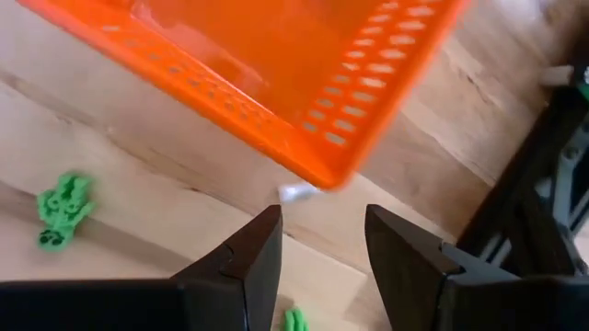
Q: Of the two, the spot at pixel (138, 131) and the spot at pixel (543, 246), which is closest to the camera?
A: The spot at pixel (138, 131) is in front.
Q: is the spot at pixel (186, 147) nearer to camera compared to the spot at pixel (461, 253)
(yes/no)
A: no
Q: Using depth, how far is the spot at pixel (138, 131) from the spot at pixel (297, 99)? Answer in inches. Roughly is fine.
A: Roughly 3 inches.
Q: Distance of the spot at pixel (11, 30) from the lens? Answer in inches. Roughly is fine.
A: It's about 5 inches away.
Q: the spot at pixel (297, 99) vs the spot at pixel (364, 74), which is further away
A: The spot at pixel (297, 99) is farther.
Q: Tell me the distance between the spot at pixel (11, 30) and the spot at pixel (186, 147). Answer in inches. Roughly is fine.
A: Roughly 3 inches.
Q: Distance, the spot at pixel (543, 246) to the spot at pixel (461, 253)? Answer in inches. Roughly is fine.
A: I'd say 6 inches.
